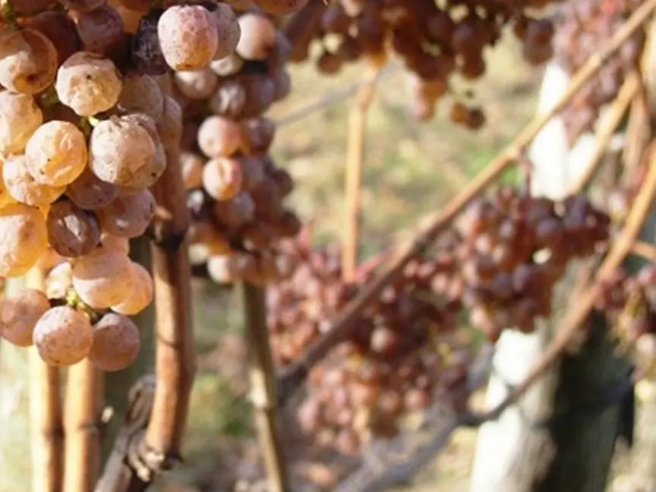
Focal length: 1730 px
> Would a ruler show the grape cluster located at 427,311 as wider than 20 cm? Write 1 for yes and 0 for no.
0
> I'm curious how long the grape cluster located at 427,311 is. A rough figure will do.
15 cm
